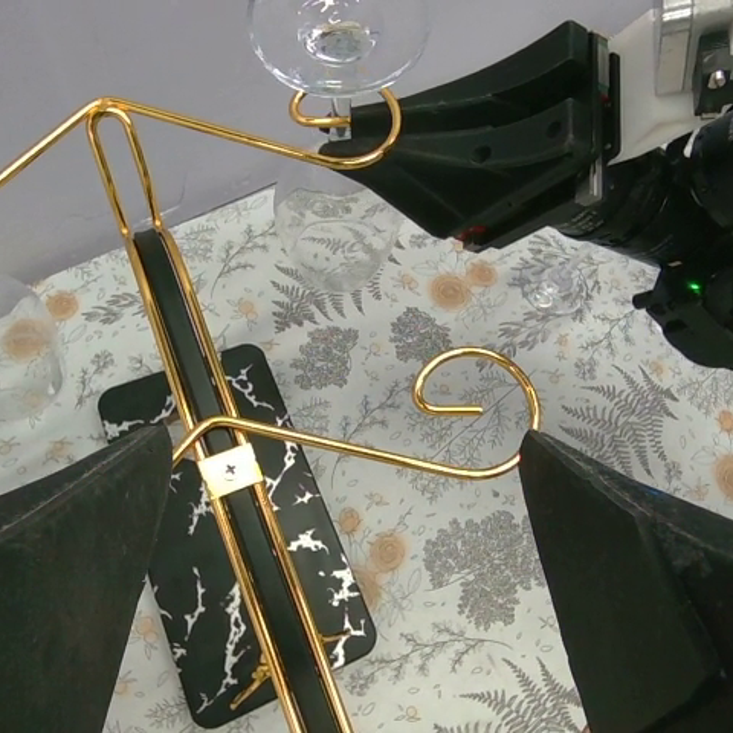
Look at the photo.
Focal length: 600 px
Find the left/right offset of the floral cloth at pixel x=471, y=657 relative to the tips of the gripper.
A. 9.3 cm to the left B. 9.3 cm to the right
B
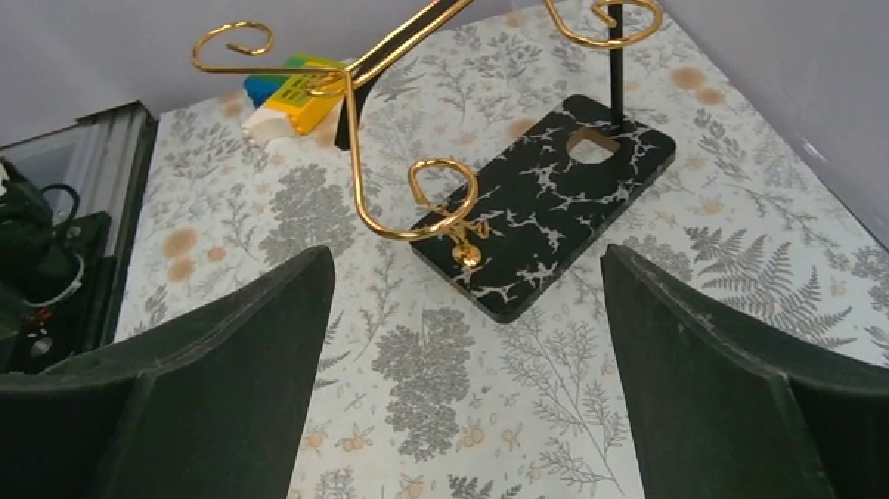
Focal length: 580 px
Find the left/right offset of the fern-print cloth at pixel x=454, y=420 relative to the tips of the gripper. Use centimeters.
1.4 cm to the left
